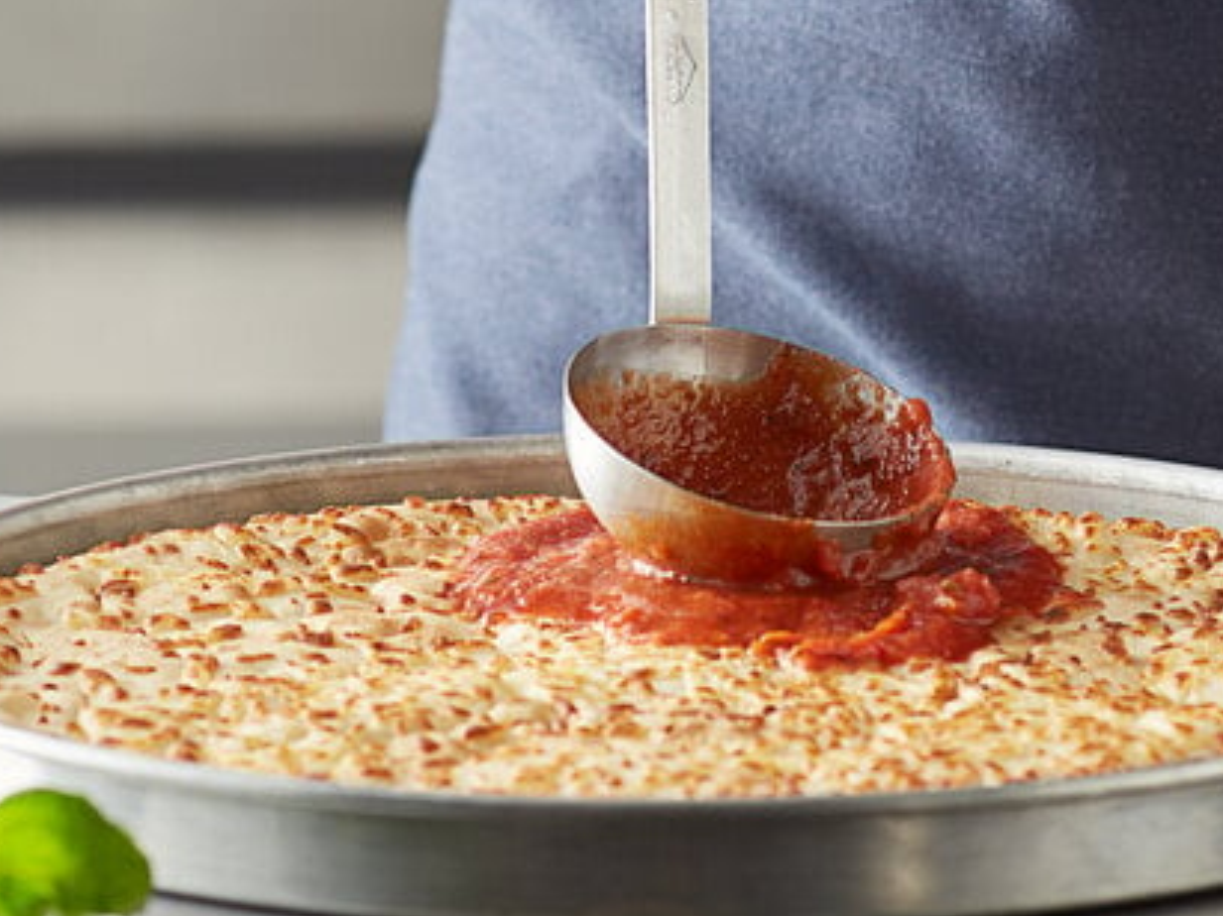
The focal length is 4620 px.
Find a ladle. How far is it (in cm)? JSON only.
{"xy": [697, 382], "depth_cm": 97.9}
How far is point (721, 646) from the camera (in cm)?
90.1
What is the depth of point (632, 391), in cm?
97.7
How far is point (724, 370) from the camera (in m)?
0.98
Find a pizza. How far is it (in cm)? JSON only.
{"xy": [647, 697], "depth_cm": 87.0}
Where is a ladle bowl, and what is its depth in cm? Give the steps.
Pixel: (751, 456)
Endpoints: (563, 405), (941, 507)
Span in pixels = √((941 − 563)² + (507 − 405)²) = 392 px
Real span ≈ 8.2 cm
Distance = focal length × real span / span in pixels = 4620 × 8.2 / 392 = 96.6 cm
